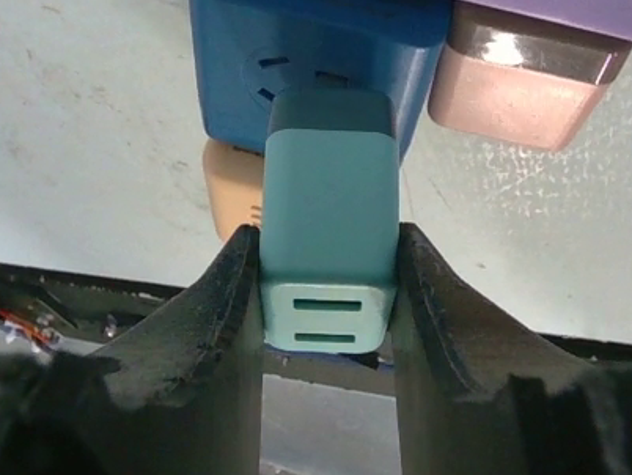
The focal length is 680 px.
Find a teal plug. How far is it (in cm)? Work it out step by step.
Pixel: (330, 153)
Edges: (329, 88), (329, 351)
Size in pixels = 351 - 88 = 263 px
Actual size ~ 5.4 cm
Depth = focal length * actual size / size in pixels = 680 * 5.4 / 263 = 14.0 cm
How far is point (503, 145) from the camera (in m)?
0.260
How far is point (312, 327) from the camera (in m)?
0.133
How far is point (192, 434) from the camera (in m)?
0.069
